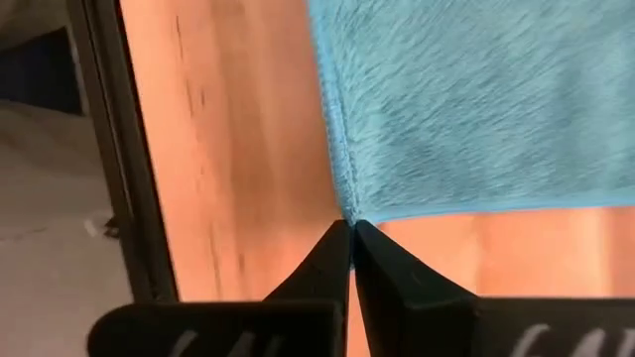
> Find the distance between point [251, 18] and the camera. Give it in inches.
Approximately 5 in
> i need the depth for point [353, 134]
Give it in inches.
Approximately 5 in
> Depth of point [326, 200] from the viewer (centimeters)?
Approximately 14 cm
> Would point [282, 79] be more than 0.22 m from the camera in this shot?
No
